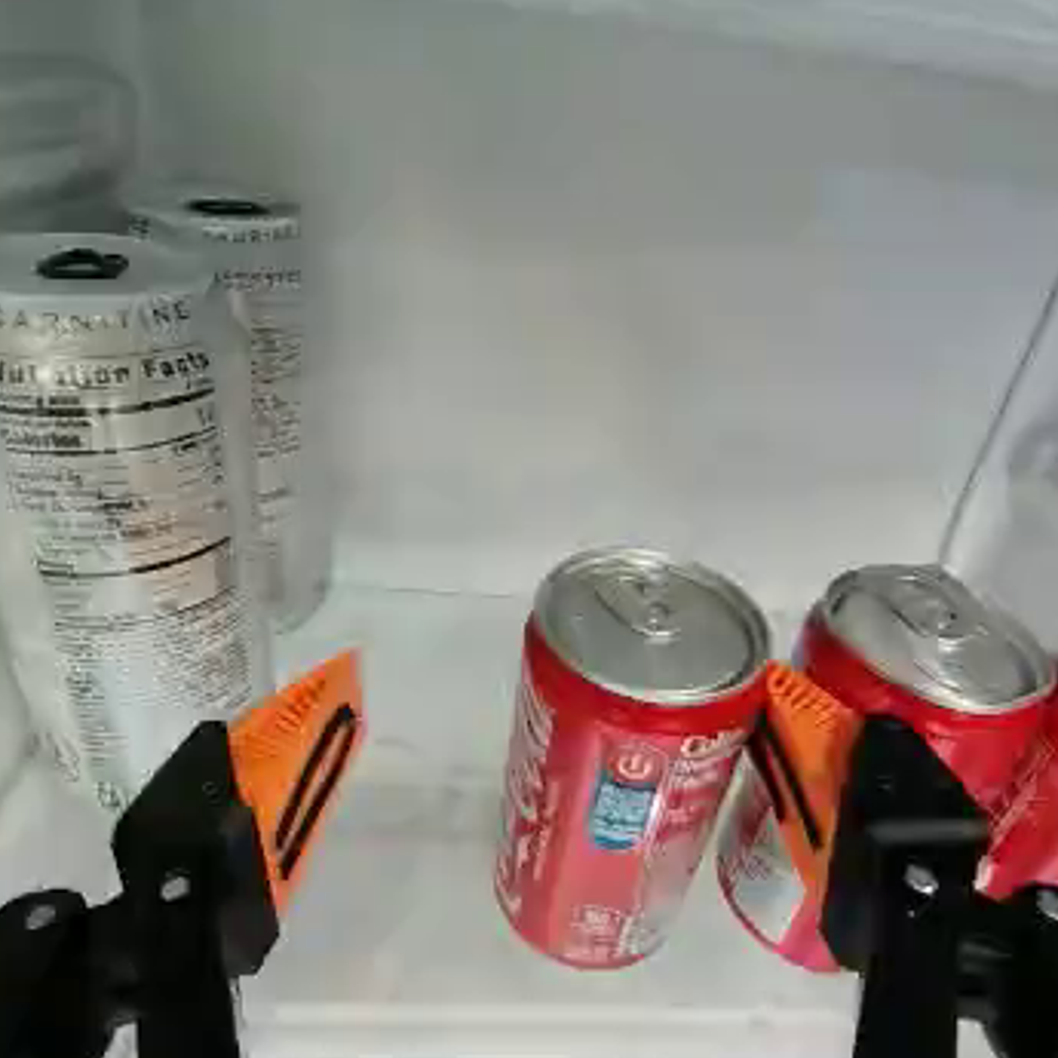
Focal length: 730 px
Within the camera frame, is the fridge seen at (817, 176) situated up or down from the silver can seen at (81, 366)? -> Up
Is it left or right that the silver can seen at (81, 366) needs to move in order to be horizontally centred in the image? -> Right
Is the red soda can seen at (639, 648) narrow enough for the fingers, given they open to 2 cm? (Y/N) -> N
From the camera's view, does the red soda can seen at (639, 648) sit to the right or to the left of the fridge seen at (817, 176)? -> Left
In the frame, which way do you look from the silver can seen at (81, 366) to find the red drink can seen at (900, 642): down or up? -> Down
Tell me: is the red soda can seen at (639, 648) closer to or farther from the camera than the fridge seen at (817, 176)? -> Closer
